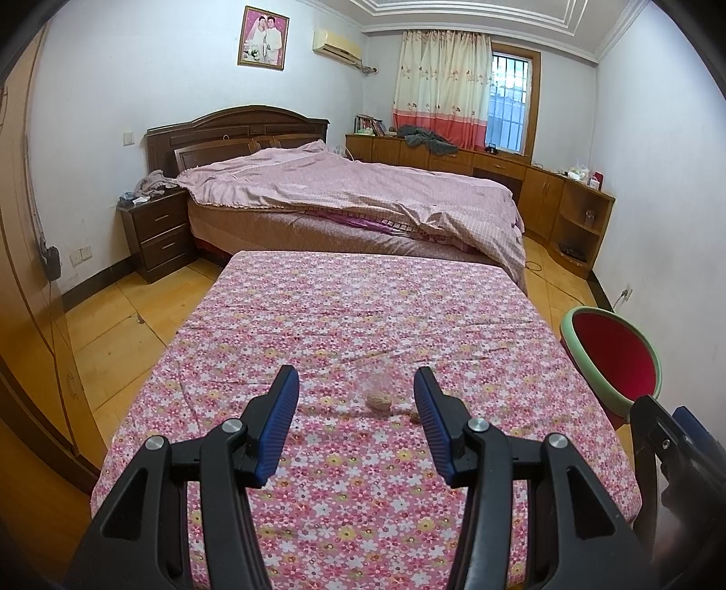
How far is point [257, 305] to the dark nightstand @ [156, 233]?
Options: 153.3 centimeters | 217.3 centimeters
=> 153.3 centimeters
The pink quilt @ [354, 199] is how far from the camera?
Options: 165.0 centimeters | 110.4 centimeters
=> 110.4 centimeters
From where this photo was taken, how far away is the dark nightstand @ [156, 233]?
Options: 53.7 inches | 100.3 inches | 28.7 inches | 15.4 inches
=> 53.7 inches
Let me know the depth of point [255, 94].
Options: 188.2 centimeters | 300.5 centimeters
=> 188.2 centimeters
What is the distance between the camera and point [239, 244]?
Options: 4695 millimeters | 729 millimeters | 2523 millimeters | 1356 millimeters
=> 1356 millimeters
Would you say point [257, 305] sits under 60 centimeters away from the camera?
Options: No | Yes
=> Yes
